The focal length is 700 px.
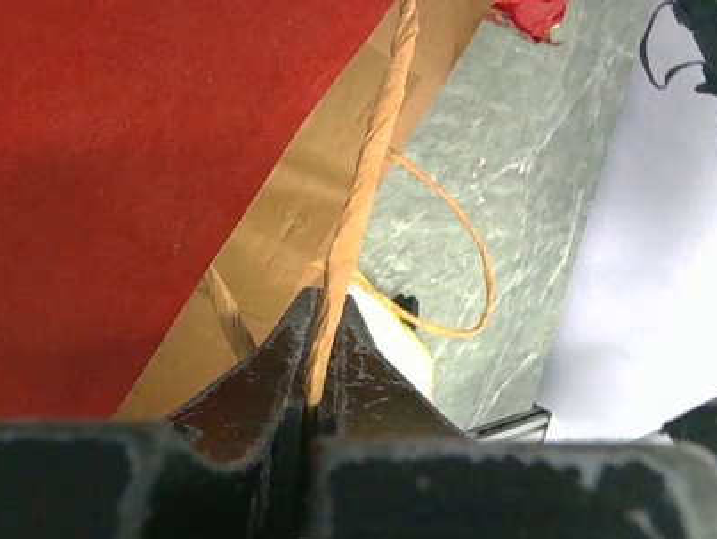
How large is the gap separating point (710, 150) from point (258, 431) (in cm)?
89.6

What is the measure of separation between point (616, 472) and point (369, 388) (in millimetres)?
60

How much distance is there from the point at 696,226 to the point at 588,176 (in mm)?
145

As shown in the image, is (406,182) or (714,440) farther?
(406,182)

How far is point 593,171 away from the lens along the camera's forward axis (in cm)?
87.0

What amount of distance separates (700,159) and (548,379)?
1.191 feet

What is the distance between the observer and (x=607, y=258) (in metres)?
0.935

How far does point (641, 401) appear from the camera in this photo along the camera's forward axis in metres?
0.913

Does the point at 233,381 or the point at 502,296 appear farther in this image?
the point at 502,296

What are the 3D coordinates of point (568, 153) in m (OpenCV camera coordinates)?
(0.247, -0.136, 0.810)

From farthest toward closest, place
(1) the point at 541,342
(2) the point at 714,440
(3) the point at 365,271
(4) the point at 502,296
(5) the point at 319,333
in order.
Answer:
(1) the point at 541,342 → (4) the point at 502,296 → (3) the point at 365,271 → (2) the point at 714,440 → (5) the point at 319,333

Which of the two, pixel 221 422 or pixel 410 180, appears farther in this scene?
pixel 410 180

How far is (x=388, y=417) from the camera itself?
0.276ft

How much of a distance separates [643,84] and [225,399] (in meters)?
0.926

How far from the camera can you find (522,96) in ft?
2.302

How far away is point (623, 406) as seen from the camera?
931mm

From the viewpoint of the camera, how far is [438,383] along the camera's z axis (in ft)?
2.513

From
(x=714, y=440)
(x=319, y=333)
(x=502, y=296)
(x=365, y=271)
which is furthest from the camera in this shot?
(x=502, y=296)

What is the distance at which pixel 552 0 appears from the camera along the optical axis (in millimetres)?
553

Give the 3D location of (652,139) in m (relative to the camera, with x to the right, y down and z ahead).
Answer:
(0.380, -0.168, 0.888)

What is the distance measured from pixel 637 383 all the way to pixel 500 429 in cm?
18.9

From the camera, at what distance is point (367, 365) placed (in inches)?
4.01

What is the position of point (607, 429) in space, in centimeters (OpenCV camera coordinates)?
(33.4, 21.4, 94.8)
